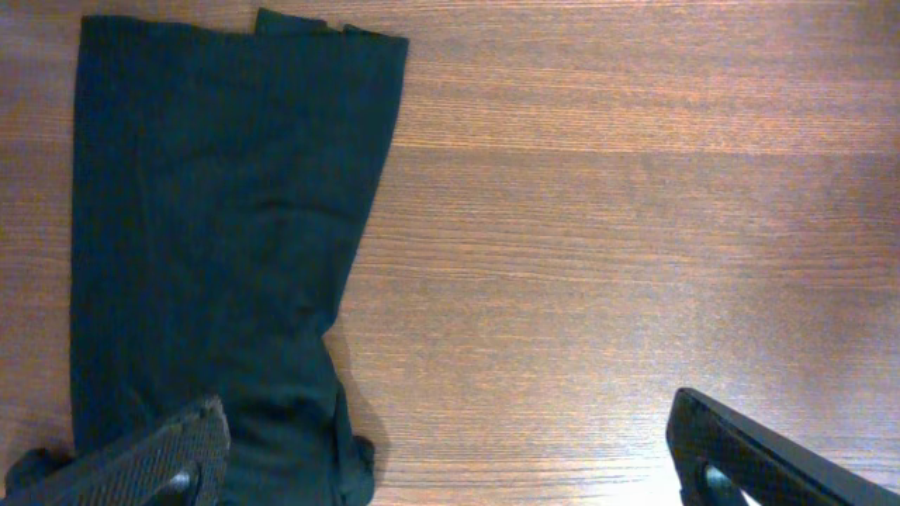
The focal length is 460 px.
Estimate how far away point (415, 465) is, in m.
0.354
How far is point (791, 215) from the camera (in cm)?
36.1
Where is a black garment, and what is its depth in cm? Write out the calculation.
Location: (235, 124)
Edges: (74, 244), (350, 265)
Apparent size = √((350 - 74)² + (265 - 244)²) = 277 px
Actual size ≈ 22.3 cm
Distance = focal length · actual size / apparent size = 460 · 22.3 / 277 = 37.0 cm
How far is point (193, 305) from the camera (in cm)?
35.5
